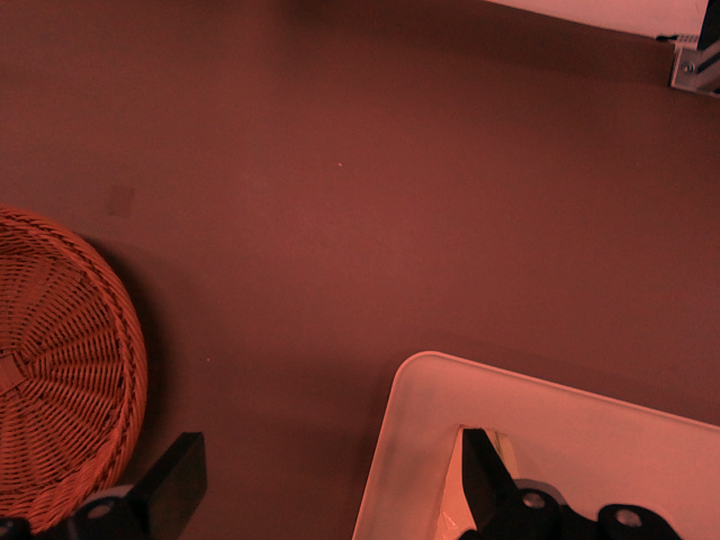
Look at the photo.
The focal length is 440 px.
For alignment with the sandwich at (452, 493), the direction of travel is right.
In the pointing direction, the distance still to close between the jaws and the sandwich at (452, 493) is 202 millimetres.
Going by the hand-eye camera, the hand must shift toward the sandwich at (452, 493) down.
